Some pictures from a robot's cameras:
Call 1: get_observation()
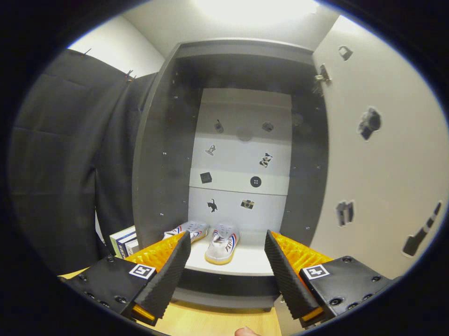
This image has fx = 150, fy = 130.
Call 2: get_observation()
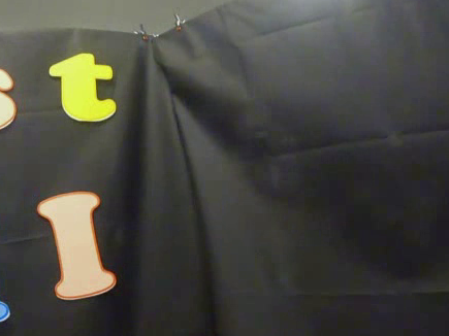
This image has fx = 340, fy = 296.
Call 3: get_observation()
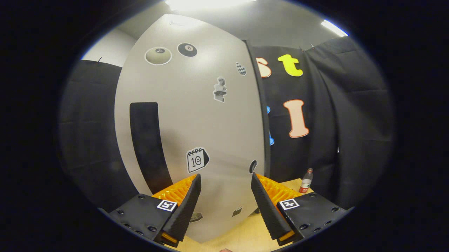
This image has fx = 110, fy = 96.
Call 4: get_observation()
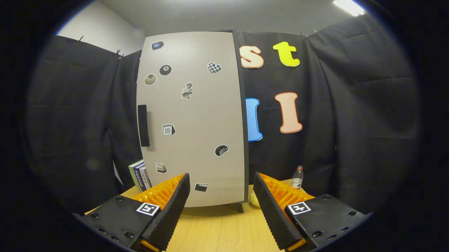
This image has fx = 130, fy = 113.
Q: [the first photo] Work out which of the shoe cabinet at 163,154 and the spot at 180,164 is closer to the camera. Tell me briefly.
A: The shoe cabinet at 163,154 is closest.
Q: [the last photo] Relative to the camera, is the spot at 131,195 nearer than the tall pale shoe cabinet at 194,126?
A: no
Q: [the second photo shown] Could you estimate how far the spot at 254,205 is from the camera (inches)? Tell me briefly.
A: The camera is 30.8 in from the spot at 254,205.
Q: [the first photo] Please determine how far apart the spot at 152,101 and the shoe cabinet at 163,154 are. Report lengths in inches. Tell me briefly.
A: Close to 5.3 in.
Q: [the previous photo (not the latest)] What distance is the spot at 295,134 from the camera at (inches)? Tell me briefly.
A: Roughly 26.6 in from the viewpoint.
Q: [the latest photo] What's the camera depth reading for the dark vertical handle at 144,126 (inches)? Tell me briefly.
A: Around 11.7 in.
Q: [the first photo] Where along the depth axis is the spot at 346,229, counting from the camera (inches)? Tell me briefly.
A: Somewhere near 5.9 in.
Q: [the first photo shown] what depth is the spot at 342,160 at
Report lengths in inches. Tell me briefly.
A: Its depth is about 7.5 in.
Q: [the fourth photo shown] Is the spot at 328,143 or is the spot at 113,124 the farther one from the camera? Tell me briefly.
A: I think the spot at 113,124.
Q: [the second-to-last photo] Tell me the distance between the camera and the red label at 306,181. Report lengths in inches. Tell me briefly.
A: 17.3 in.
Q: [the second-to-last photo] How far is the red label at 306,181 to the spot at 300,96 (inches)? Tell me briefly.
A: ~24.7 in
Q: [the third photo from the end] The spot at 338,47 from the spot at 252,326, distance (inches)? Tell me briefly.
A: 29.7 in or so.
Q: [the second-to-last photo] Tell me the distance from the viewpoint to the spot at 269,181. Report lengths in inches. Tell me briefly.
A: Roughly 4.3 in.
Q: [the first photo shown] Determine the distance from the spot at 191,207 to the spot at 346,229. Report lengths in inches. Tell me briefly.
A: That's roughly 18.8 in.
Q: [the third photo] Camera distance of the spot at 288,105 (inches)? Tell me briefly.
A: About 26.7 in.
